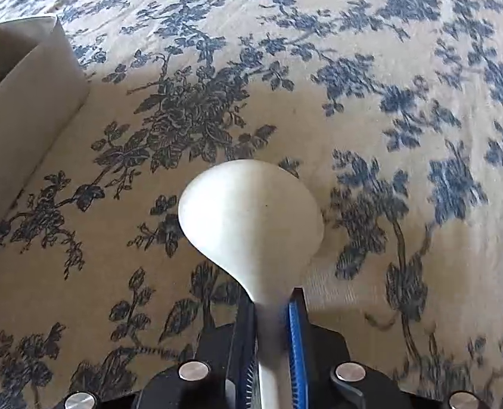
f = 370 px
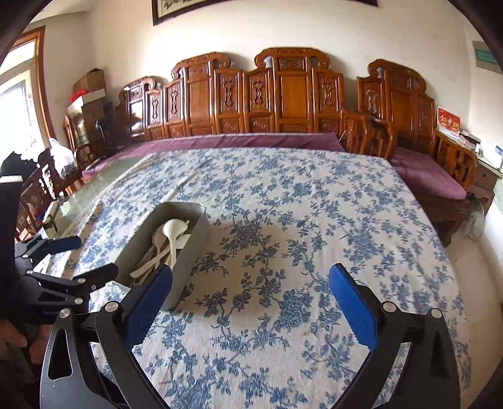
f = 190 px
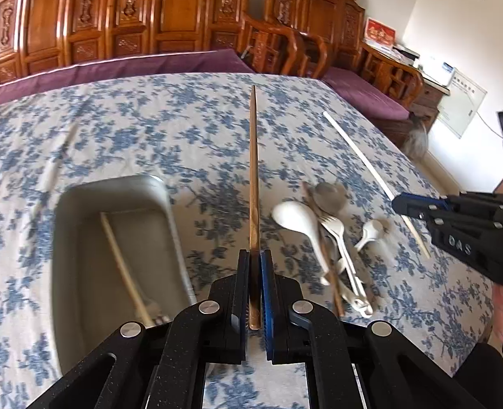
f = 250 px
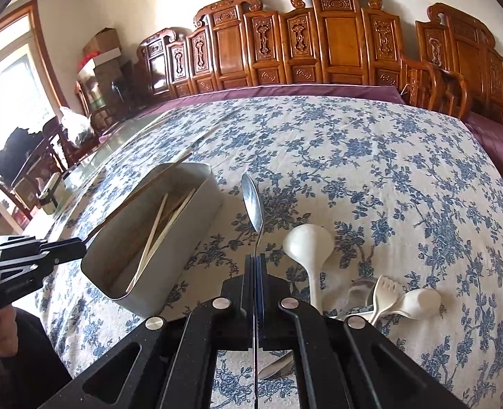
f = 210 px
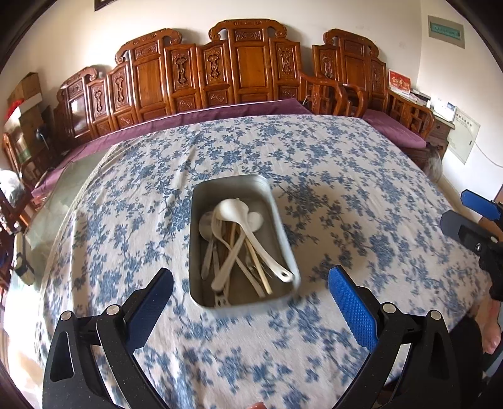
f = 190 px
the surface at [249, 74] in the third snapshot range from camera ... 0.649 m
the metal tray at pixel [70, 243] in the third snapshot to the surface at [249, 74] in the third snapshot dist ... 0.622 m
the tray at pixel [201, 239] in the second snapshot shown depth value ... 0.349 m
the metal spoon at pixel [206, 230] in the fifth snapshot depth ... 0.297 m
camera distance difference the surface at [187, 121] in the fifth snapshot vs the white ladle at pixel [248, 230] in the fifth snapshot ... 0.691 m
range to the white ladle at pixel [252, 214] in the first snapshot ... 0.120 m
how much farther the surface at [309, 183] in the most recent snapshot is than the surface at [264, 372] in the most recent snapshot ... 0.216 m
